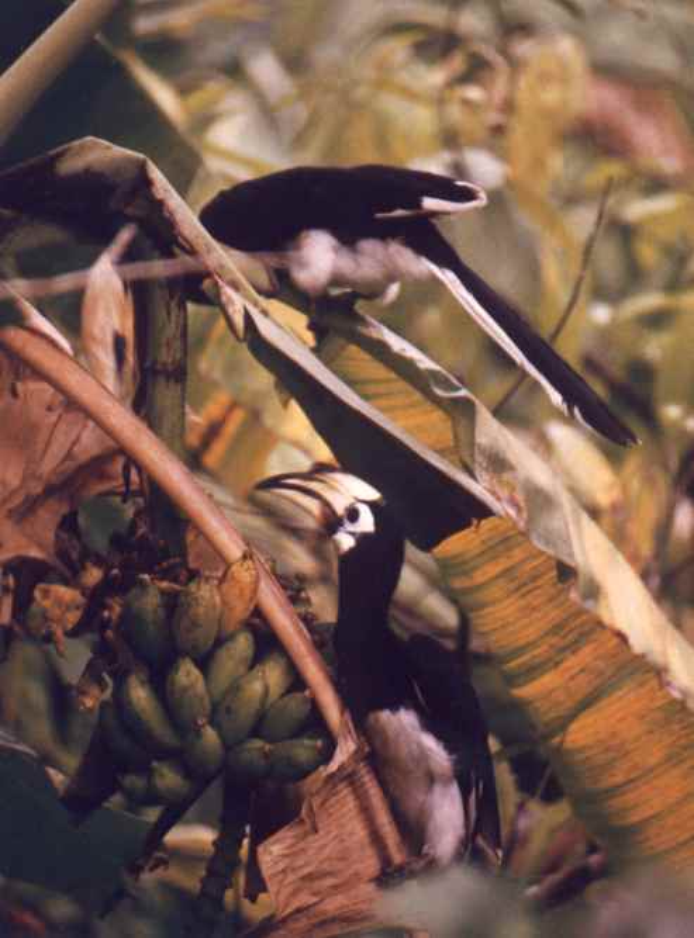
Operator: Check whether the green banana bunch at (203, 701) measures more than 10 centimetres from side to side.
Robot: yep
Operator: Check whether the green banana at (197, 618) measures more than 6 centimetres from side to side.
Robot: nope
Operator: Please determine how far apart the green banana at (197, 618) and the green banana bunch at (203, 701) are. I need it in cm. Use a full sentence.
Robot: The Euclidean distance from the green banana at (197, 618) to the green banana bunch at (203, 701) measures 8.1 centimetres.
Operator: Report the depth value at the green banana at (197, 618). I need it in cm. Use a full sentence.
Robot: From the lens, the green banana at (197, 618) is about 212.3 centimetres away.
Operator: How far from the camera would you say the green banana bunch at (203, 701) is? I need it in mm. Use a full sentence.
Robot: Measured from the camera, the green banana bunch at (203, 701) is 2140 millimetres away.
